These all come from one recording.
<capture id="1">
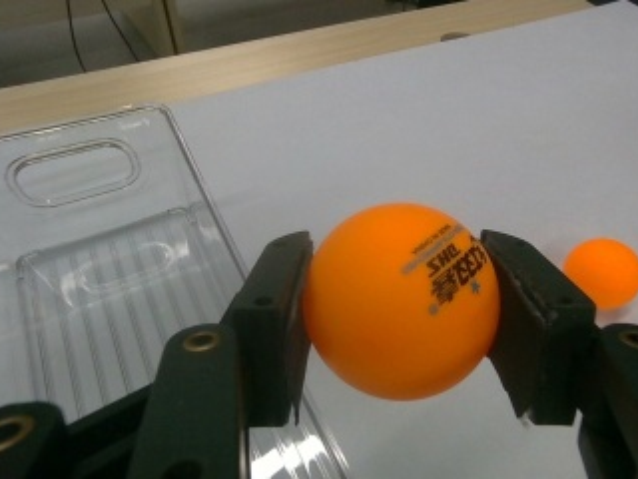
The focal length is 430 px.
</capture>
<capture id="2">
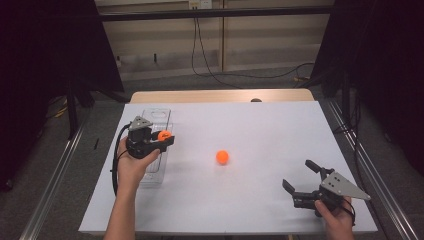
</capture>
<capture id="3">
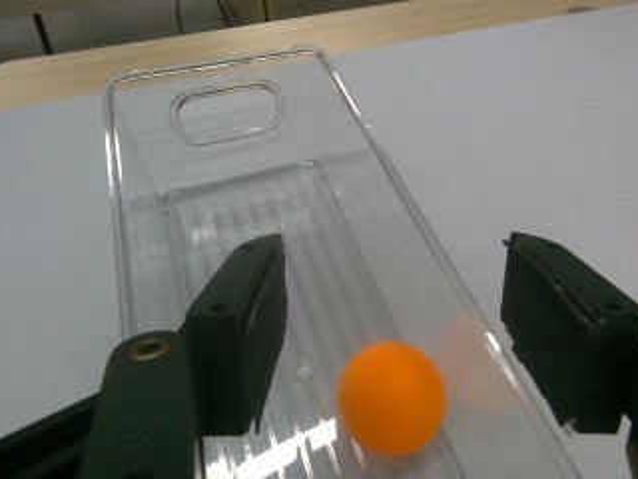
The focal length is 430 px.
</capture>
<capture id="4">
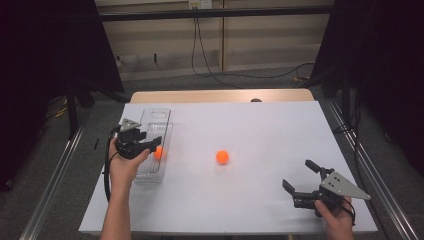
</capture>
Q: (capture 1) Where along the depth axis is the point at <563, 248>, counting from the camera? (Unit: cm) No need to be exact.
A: The depth is 27 centimeters.
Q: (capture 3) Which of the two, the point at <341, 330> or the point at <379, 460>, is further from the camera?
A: The point at <341, 330> lies farther out.
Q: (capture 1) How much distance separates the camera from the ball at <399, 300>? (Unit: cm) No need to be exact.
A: I'd estimate 6 centimeters.
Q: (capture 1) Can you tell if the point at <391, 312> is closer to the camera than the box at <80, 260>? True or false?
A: true
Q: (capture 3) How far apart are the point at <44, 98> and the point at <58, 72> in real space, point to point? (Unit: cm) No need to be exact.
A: Close to 3 centimeters.
